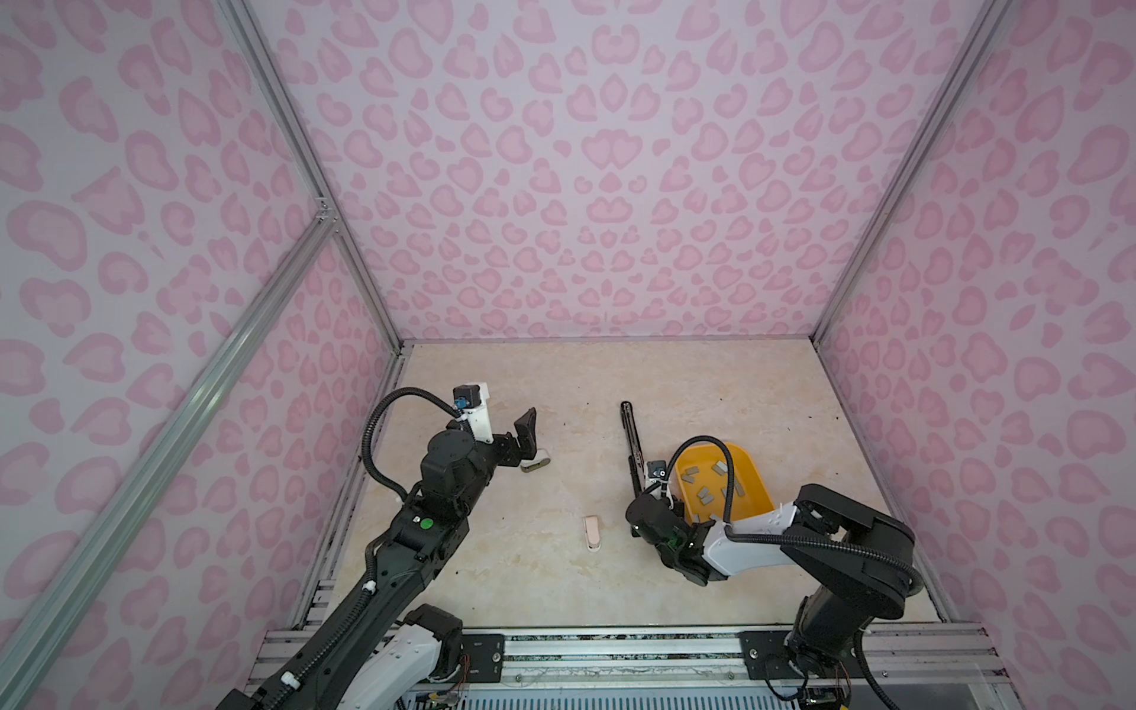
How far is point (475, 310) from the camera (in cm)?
119.2
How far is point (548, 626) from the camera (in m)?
0.809
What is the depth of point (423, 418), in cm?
107.1
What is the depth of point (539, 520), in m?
0.910
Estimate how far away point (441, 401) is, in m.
0.606
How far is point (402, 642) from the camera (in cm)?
60.6
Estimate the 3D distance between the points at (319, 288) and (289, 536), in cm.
50.1
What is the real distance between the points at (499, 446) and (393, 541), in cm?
19.6
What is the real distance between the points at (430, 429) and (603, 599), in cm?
54.6
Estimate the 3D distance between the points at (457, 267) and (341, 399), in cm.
41.0
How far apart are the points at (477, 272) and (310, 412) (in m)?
0.488
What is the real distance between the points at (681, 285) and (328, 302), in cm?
83.5
